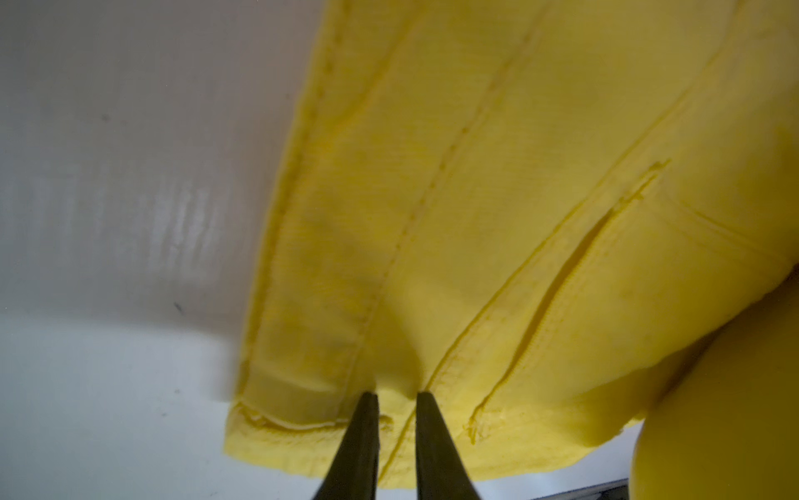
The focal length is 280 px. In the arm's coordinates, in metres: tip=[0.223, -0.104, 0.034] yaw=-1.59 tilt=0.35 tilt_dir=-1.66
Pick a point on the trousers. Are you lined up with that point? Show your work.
Trousers: at (497, 195)
Going straight down, the gripper lands at: (387, 374)
Offset right in the picture ≈ 0.033 m
Offset up in the picture ≈ 0.064 m
Picture right, in the arm's axes = (cos(yaw), sin(yaw)) = (cos(-1.59), sin(-1.59)) = (-0.019, -1.000)
Picture up, in the arm's axes = (-sin(yaw), cos(yaw)) = (1.000, -0.019)
Move = offset right × picture right + offset up × picture up = 0.033 × (-0.019, -1.000) + 0.064 × (1.000, -0.019) = (0.063, -0.034) m
New position = tip + move = (0.223, -0.104) + (0.063, -0.034) = (0.286, -0.138) m
Distance to move = √(0.063² + (-0.034)²) = 0.072 m
Lined up (within 0.02 m)? 0.072 ≥ 0.02, so no
